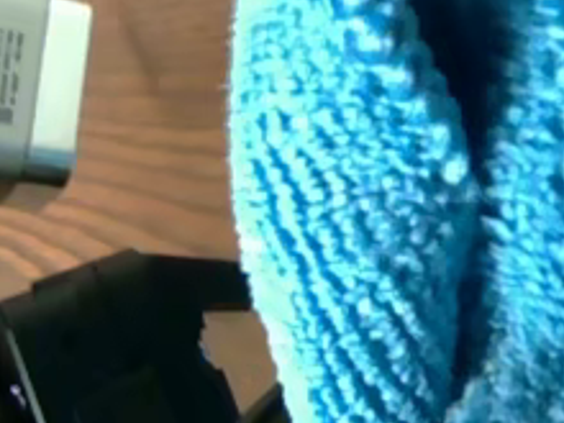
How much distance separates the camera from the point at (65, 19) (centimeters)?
Roughly 18.2 cm.

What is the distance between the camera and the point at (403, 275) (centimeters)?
I'd say 7.5 cm.

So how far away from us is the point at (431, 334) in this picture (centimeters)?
Roughly 7.5 cm.

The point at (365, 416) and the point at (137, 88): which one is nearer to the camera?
Closer: the point at (365, 416)

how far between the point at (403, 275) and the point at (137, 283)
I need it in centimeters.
About 10.2 cm, straight-line.

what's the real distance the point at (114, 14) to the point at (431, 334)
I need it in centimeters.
approx 33.3 cm

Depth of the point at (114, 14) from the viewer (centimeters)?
The point at (114, 14) sits about 38.1 cm away.

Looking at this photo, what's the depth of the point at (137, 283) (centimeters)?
16.9 cm.

